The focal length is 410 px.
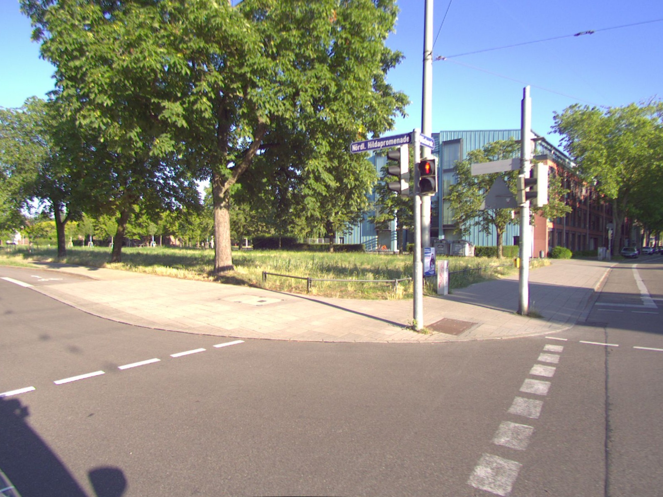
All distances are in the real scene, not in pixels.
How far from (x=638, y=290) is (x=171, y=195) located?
780 inches

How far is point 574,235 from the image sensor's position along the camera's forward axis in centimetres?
5672

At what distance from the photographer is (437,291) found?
11750 mm

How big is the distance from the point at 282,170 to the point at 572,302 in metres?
11.6

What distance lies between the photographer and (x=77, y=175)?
18773mm

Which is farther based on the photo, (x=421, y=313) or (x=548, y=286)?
(x=548, y=286)

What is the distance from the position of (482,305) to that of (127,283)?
34.3 feet

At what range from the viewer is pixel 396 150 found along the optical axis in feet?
23.7

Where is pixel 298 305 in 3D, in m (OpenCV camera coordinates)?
(-0.72, 1.18, 8.75)

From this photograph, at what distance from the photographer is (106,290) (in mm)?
11175

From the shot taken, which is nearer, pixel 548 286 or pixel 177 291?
pixel 177 291

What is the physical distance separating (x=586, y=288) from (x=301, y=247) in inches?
1681

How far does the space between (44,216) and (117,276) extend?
20.5 metres

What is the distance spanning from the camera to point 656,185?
150ft

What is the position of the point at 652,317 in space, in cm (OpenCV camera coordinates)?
(660, 138, 909)

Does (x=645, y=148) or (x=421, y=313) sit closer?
(x=421, y=313)

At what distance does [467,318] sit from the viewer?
8337 millimetres

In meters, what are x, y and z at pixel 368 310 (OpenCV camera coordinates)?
(0.75, 1.23, 8.58)

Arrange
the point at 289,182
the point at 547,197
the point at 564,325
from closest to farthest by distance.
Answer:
the point at 564,325 < the point at 547,197 < the point at 289,182

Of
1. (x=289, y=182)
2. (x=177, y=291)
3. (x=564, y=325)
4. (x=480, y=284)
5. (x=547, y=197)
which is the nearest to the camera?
(x=564, y=325)

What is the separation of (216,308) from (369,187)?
22.4 feet

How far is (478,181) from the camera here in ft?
110

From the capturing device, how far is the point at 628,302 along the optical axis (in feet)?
38.4
